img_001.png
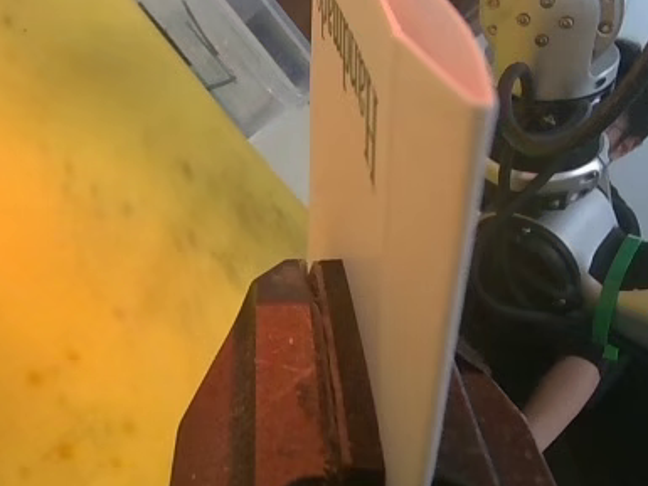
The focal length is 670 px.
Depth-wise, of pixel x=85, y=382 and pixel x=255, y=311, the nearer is pixel x=255, y=311.
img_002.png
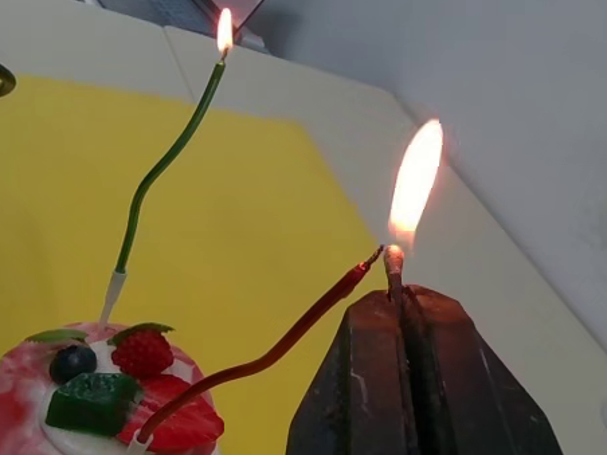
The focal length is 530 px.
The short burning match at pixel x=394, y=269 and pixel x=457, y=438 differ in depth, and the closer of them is pixel x=457, y=438.
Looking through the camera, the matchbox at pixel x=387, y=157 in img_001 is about 6 cm away.
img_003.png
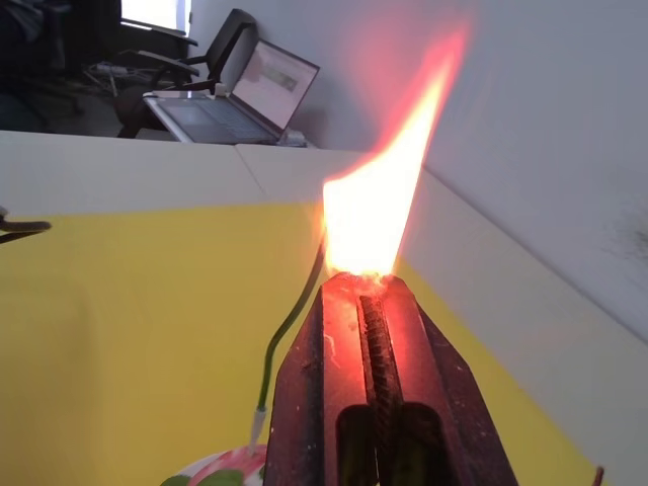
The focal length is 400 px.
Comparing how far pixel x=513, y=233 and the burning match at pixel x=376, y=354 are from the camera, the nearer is the burning match at pixel x=376, y=354.
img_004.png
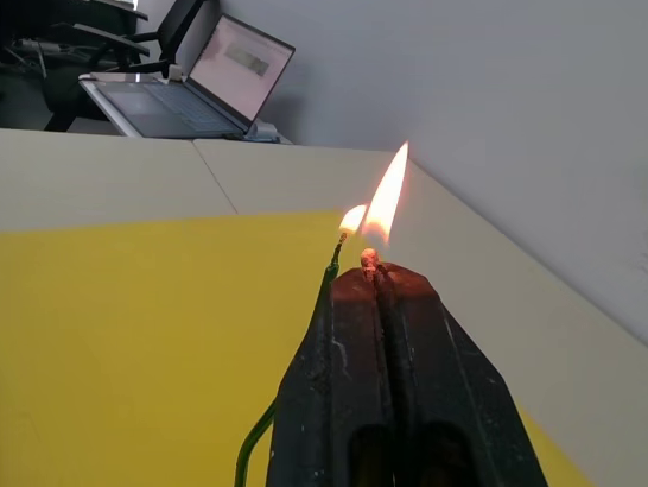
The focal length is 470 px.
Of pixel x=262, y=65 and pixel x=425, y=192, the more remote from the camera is pixel x=262, y=65.
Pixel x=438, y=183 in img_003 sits 76 cm from the camera.
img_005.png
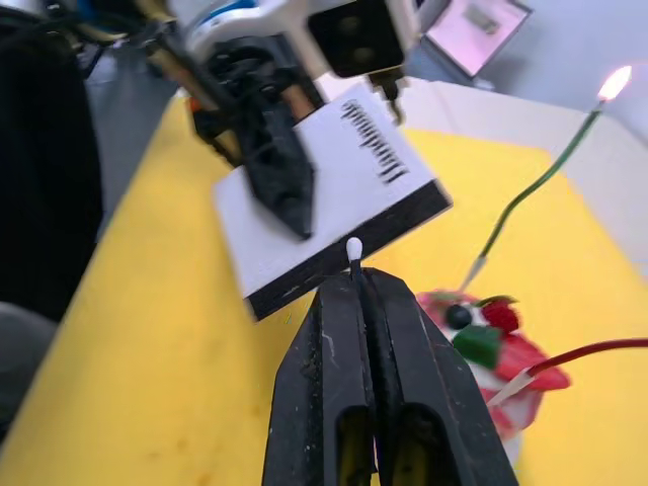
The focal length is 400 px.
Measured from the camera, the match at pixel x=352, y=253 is 11 cm away.
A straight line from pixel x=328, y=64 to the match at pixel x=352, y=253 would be 14 cm long.
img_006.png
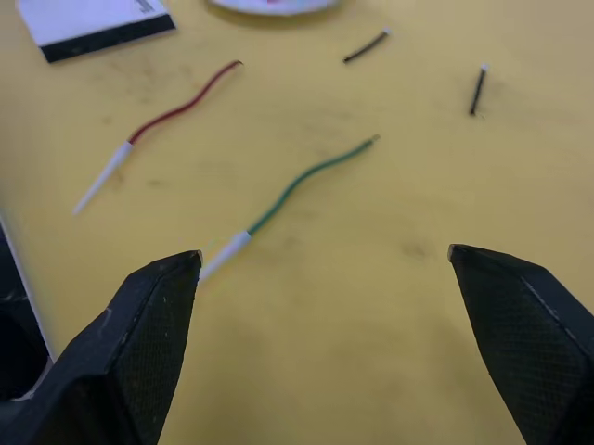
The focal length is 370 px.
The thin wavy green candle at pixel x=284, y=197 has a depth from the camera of 17 cm.
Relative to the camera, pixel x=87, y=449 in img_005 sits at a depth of 18 cm.
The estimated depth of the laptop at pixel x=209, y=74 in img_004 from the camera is 116 cm.
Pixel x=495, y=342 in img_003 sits 41 cm from the camera.
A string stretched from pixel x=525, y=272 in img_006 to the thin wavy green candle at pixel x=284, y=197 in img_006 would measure 11 cm.
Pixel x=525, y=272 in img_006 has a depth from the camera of 7 cm.
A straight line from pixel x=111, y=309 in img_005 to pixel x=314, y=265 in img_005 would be 15 cm long.
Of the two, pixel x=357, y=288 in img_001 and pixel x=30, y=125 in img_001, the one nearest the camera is pixel x=357, y=288 in img_001.
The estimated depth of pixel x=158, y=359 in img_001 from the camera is 25 cm.
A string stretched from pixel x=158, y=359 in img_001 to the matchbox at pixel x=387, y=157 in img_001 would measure 21 cm.
